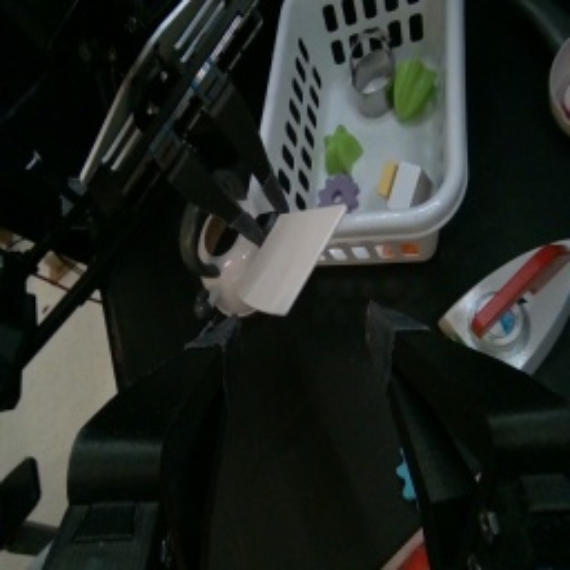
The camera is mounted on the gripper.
The spot at pixel (410,185) has a depth from the camera of 0.310 m.
Measured point to point, the spot at pixel (94,519) and the spot at pixel (410,185) are 0.300 m apart.
The range from the camera to the spot at pixel (341,548) is 0.310 m.
The spot at pixel (56,502) has a depth from the camera of 1.281 m.
